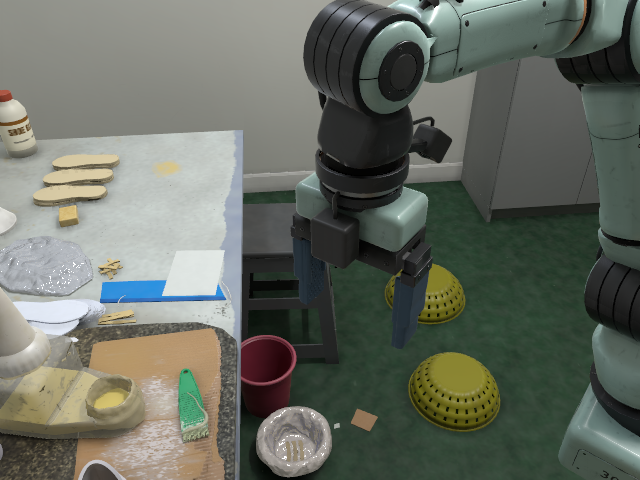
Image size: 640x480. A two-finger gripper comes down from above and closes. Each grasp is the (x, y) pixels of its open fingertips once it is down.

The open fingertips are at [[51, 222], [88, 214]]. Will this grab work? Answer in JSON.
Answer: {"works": true}

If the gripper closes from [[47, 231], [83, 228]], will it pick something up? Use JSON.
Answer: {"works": false, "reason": "misses"}

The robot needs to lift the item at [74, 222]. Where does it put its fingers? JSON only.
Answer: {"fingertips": [[56, 220], [83, 216]]}

